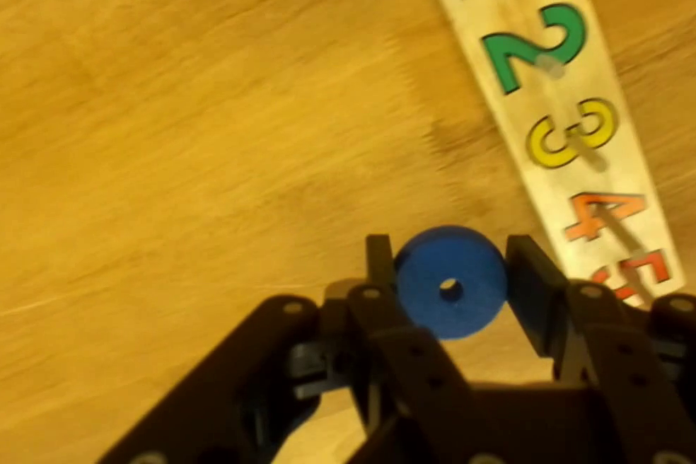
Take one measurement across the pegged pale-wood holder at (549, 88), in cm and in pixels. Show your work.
True size: about 5.5 cm
Edge pixels: (506, 143), (622, 91)
Size in pixels = sqrt((622 - 506)^2 + (143 - 91)^2) = 127 px
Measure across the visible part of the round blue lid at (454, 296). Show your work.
True size: about 3.7 cm
Edge pixels: (439, 227), (463, 337)
Size in pixels = sqrt((463 - 439)^2 + (337 - 227)^2) = 113 px
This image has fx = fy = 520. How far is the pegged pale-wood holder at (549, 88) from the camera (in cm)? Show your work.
Depth = focal length * true size / size in pixels = 520 * 5.5 / 127 = 22.5 cm
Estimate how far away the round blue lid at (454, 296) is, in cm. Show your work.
Depth = focal length * true size / size in pixels = 520 * 3.7 / 113 = 17.0 cm
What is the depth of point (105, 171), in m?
0.26
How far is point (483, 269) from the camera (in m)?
0.16
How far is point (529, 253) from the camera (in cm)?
15.3
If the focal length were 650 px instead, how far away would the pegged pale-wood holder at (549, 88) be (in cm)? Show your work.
Depth = focal length * true size / size in pixels = 650 * 5.5 / 127 = 28.1 cm
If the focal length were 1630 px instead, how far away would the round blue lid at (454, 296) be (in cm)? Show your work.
Depth = focal length * true size / size in pixels = 1630 * 3.7 / 113 = 53.4 cm
